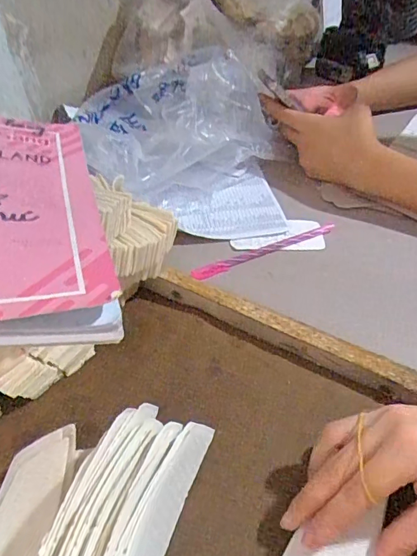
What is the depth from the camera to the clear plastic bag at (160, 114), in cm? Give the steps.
Edges: (87, 162), (258, 101)
Real span across the view ~ 23.2 cm
Span in pixels = sqrt((258 - 87)**2 + (162 - 101)**2) = 182 px
Focal length ~ 440 px
Depth = focal length * real span / span in pixels = 440 * 23.2 / 182 = 56.1 cm
